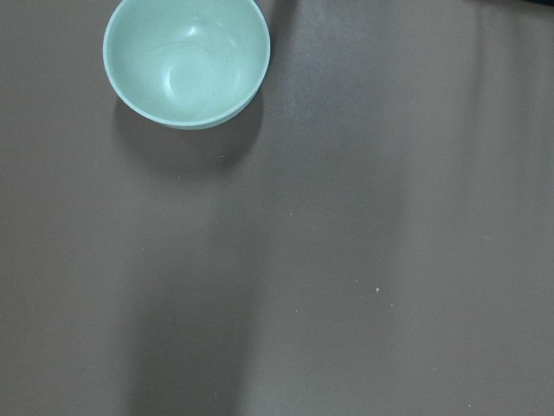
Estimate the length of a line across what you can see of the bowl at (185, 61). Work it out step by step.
True size ≈ 13.1 cm
Edge pixels: (105, 64), (267, 64)
Size in pixels = 267 − 105 = 162 px
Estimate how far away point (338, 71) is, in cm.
38.3
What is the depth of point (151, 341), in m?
0.34
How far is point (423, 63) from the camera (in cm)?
38.5
